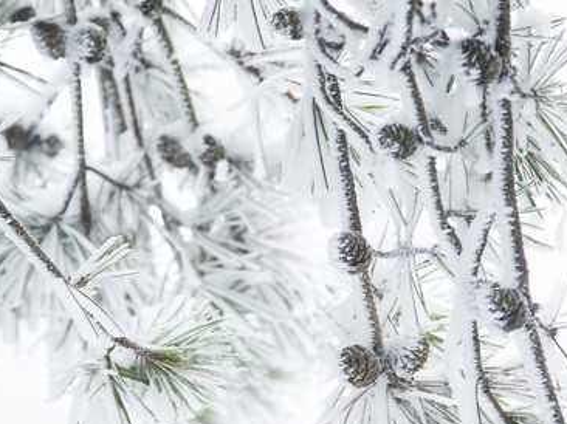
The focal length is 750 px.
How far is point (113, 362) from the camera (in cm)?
75.1
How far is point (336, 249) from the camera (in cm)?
59.5
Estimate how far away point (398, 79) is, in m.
0.542
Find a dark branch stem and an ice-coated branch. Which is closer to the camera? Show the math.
Dark branch stem: at (431, 163), depth: about 56.2 cm
Ice-coated branch: at (346, 181), depth: about 63.5 cm
Comparison: 56.2 < 63.5
Answer: dark branch stem
